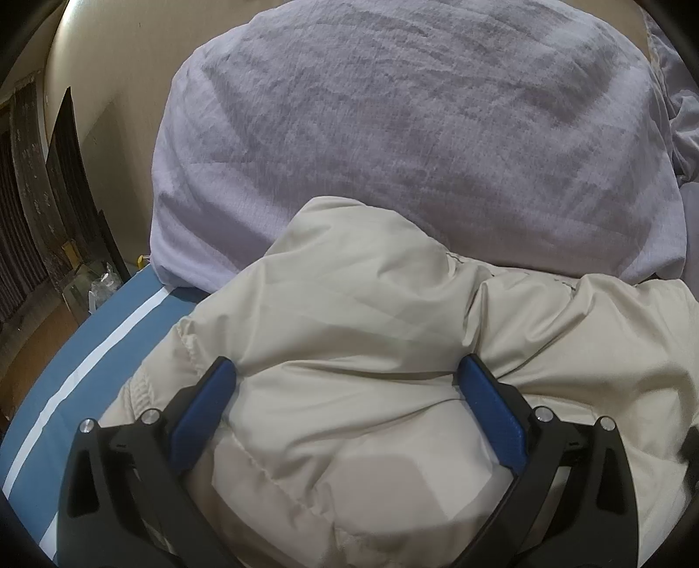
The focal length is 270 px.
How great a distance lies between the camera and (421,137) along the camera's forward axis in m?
0.134

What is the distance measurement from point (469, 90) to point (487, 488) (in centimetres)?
19.3

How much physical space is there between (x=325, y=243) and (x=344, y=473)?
9.3 cm

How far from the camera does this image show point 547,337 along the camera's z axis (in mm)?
92

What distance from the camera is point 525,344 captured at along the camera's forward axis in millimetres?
96

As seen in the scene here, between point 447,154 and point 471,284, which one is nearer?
point 471,284

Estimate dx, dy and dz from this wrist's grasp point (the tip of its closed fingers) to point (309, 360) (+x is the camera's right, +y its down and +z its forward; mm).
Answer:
(-15, -5, -28)

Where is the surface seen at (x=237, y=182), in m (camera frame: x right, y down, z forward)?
(-0.088, -0.081, 0.189)

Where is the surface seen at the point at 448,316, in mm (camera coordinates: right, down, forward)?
(41, 13, 104)

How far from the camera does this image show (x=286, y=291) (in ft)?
0.359

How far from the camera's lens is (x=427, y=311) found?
0.102 metres

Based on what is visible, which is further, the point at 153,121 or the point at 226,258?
the point at 153,121

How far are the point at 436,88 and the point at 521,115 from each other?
5.4cm

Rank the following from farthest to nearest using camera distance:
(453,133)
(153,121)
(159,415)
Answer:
(153,121) > (453,133) > (159,415)

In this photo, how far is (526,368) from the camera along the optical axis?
9.7 centimetres

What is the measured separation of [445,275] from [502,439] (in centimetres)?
7.3

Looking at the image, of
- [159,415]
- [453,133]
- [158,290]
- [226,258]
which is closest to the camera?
[159,415]

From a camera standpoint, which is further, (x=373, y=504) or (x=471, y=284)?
(x=471, y=284)

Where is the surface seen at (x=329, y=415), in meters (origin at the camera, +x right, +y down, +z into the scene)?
(-0.007, 0.048, 0.090)

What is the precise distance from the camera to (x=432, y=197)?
0.479 feet

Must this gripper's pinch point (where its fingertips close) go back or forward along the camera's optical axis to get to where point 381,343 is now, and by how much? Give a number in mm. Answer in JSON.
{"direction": "back", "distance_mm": 28}

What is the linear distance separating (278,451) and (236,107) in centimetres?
22.9

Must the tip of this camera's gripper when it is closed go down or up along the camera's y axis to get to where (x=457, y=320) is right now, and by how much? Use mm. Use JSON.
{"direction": "up", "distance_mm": 20}

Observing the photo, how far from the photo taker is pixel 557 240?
0.127 m

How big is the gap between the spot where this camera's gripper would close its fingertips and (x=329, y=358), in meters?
0.027

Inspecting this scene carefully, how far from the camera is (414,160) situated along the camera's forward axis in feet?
0.463

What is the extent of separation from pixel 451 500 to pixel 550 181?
16.8 centimetres
